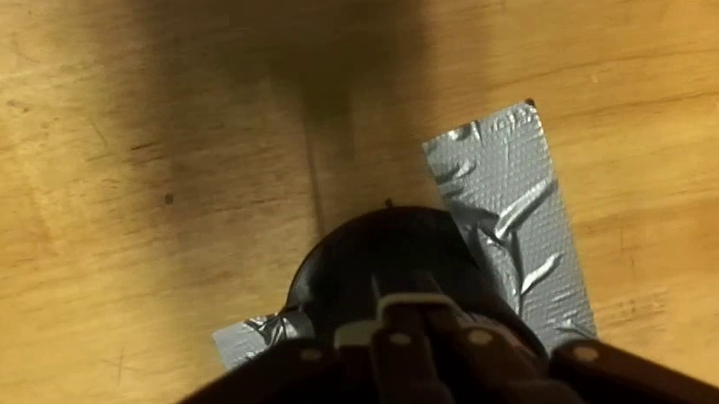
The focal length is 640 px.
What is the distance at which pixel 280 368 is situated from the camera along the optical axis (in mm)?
110

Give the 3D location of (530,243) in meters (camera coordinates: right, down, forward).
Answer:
(0.073, 0.018, 0.285)

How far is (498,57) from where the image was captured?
258 mm

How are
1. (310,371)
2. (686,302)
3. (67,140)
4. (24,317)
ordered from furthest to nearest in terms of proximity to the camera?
(686,302) > (24,317) > (67,140) > (310,371)

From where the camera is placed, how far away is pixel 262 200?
262mm

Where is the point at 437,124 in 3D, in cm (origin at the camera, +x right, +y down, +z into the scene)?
(3.1, -3.1, 26.3)

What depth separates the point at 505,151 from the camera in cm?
27.1

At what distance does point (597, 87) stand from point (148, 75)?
0.178m

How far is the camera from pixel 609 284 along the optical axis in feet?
0.985

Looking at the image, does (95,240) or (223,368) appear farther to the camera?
(223,368)

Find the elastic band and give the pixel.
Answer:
(414, 297)

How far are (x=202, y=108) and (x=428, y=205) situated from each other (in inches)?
4.02

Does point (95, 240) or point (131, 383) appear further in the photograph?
point (131, 383)

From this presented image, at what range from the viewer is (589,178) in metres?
0.282

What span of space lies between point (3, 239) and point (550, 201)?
0.230 meters

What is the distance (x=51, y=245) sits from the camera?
10.00 inches

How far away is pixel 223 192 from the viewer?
258 millimetres

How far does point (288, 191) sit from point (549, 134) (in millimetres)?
109
